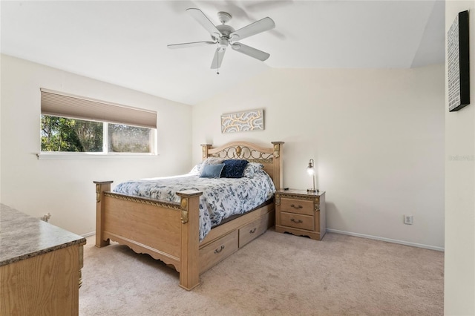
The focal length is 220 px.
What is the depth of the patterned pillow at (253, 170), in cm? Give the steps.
Opposite edges: (243, 170), (263, 170)
Real size ≈ 33.1 cm
Size in the image = 263 − 243 = 20 px
Distance = focal length × real size ÷ size in the image = 220 × 33.1 ÷ 20 = 364.1 cm
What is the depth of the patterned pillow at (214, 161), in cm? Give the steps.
Opposite edges: (204, 160), (223, 160)
Real size ≈ 34.5 cm
Size in the image = 223 − 204 = 19 px
Distance = focal length × real size ÷ size in the image = 220 × 34.5 ÷ 19 = 399.5 cm
